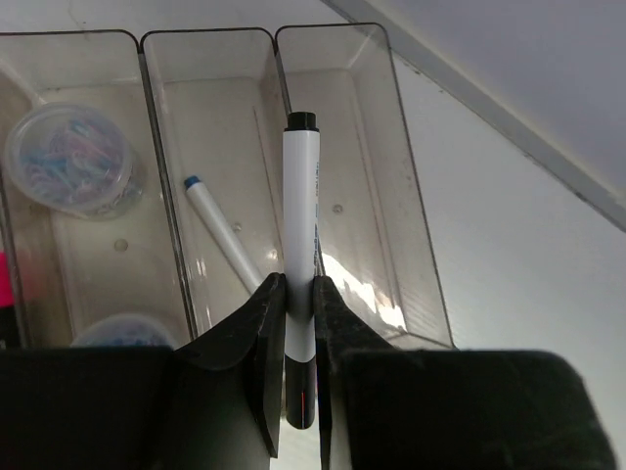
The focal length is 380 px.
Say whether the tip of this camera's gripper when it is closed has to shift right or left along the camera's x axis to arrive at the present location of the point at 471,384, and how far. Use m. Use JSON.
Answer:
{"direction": "right", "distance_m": 0.019}

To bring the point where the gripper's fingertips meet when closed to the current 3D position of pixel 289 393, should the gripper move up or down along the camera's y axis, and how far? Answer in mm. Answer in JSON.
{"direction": "down", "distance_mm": 38}

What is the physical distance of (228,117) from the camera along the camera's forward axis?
0.281 meters

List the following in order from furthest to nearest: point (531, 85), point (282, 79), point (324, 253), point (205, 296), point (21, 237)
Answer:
point (531, 85), point (324, 253), point (205, 296), point (282, 79), point (21, 237)

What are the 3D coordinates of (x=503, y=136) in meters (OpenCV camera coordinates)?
(0.171, -0.095, 0.347)

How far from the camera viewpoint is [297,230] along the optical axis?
0.125m

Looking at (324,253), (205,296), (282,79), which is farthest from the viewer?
(324,253)

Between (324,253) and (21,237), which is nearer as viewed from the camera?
(21,237)

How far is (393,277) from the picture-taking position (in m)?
0.305

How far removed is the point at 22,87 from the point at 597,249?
18.93 inches

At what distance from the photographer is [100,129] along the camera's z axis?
0.216 m

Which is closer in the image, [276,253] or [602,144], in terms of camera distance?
[276,253]

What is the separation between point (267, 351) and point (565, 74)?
0.345 metres

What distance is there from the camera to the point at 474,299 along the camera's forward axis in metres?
0.323

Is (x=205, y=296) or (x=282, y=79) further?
(x=205, y=296)

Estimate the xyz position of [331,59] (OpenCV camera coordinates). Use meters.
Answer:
(0.012, -0.138, 0.289)

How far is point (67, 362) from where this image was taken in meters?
0.034

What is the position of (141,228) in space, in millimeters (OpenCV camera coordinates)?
(-119, -8, 261)

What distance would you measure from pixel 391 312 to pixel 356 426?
28.0cm

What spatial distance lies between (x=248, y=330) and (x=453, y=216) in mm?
272

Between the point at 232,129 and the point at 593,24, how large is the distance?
263 millimetres

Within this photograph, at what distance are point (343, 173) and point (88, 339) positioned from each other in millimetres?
204

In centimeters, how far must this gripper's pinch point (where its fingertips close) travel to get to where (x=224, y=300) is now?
13.6

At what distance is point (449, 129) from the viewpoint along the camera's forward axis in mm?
331

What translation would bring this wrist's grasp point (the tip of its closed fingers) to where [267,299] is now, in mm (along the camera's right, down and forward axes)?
(-8, 1, -36)

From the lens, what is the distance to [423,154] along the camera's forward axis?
1.059 ft

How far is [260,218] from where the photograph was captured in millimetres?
277
